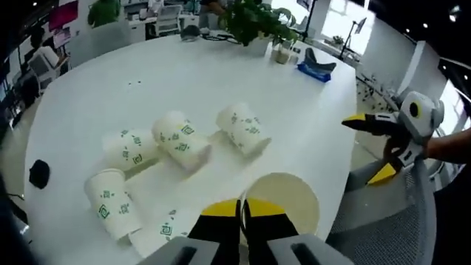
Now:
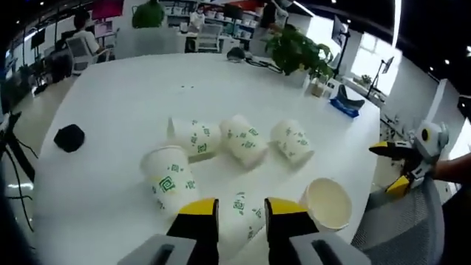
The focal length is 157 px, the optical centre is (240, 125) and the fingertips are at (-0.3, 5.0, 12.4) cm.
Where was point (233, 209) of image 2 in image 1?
[160, 236]
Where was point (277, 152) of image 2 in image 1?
[228, 142]
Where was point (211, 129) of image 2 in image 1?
[142, 137]
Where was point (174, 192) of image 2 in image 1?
[111, 219]
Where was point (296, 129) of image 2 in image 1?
[243, 114]
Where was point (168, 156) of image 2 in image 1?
[100, 182]
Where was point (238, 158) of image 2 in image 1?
[178, 161]
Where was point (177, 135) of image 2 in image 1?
[109, 152]
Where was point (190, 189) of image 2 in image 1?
[123, 214]
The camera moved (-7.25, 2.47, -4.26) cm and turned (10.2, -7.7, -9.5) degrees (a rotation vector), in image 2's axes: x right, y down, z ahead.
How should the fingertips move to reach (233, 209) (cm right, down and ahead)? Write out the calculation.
Same point in image 1: (160, 236)
Lens distortion: too large to triangulate
Depth by eye ≈ 14.4 cm
Right of the camera ≈ -0.6 cm
Down from the camera ≈ 8.6 cm
From the fingertips = (right, down, depth) - fingertips = (-0.6, 8.6, 14.4) - (-0.3, 5.0, 12.4) = (-0.3, 3.6, 2.0) cm
Is that point where the fingertips would close? no
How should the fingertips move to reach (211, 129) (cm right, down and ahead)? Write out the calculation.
Same point in image 1: (142, 137)
Lens distortion: too large to triangulate
Depth by eye ≈ 25.3 cm
Right of the camera = (x - centre x) · depth / focal length = (211 - 240) · 25.3 / 157 = -4.7 cm
Down from the camera = (y - centre y) · depth / focal length = (129 - 125) · 25.3 / 157 = 0.6 cm
From the fingertips = (right, down, depth) - fingertips = (-4.7, 0.6, 25.3) - (-0.3, 5.0, 12.4) = (-4.4, -4.4, 12.9) cm
Is that point where the fingertips would close? no
